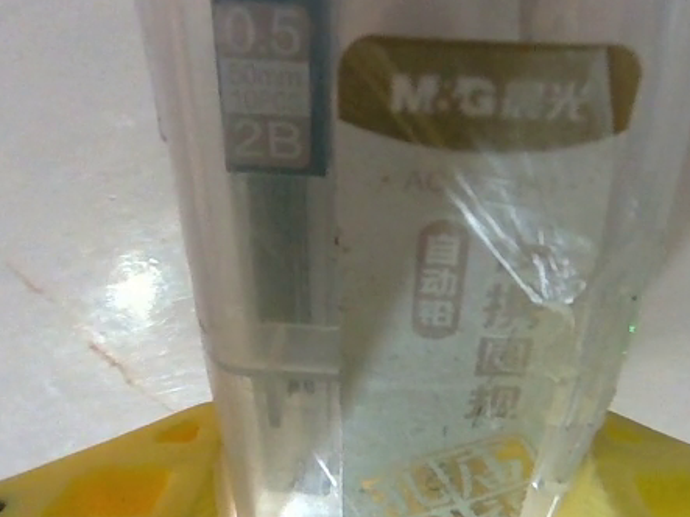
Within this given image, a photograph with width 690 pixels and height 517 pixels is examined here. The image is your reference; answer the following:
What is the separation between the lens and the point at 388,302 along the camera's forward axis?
0.198ft

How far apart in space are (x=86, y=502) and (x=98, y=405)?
0.050 metres

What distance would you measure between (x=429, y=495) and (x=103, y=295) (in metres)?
0.064

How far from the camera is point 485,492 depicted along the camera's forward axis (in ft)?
0.241

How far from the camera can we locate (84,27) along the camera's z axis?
0.079m

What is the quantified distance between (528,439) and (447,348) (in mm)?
17

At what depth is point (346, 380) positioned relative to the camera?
66mm

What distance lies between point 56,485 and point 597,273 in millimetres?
64

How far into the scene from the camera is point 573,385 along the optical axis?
0.216ft

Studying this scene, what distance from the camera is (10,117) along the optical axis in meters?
0.088

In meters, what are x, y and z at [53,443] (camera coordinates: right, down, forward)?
(-0.060, 0.038, 0.132)

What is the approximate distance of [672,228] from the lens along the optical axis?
8.4 cm

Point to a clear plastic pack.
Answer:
(408,235)

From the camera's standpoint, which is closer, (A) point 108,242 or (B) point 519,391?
(B) point 519,391

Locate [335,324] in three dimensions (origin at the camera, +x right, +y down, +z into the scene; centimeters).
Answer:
(-0.1, 0.7, 6.3)

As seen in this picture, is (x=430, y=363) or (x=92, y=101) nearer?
(x=430, y=363)

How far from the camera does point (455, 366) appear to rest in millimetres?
63

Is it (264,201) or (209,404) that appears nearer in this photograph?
(264,201)
